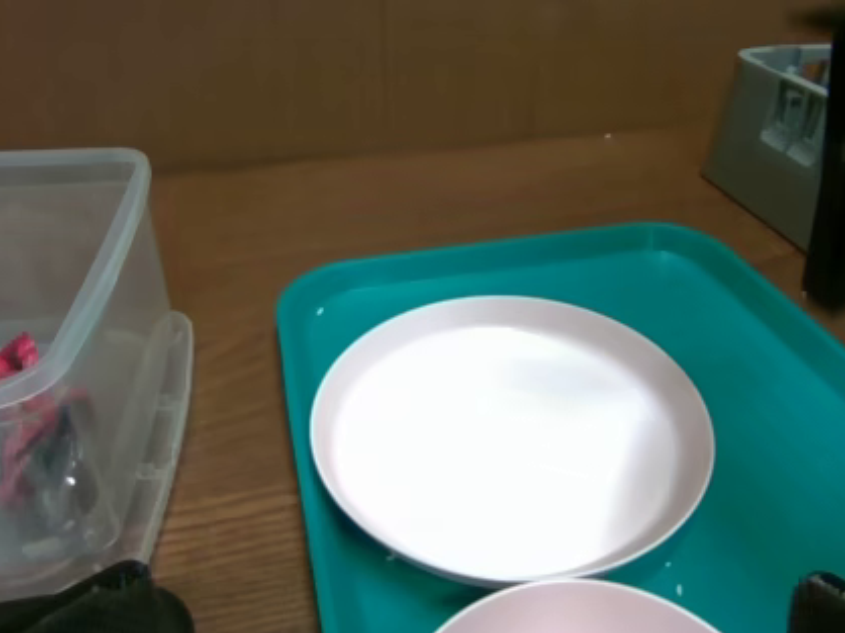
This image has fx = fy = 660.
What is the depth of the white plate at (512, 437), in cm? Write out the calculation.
True size ≈ 18.2 cm
Opposite edges: (312, 440), (712, 440)
Size in pixels = 712 - 312 = 400 px
Distance from the camera = focal length * true size / size in pixels = 660 * 18.2 / 400 = 30.0 cm
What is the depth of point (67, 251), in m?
0.34
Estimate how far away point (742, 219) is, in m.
0.53
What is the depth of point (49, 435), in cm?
21.7
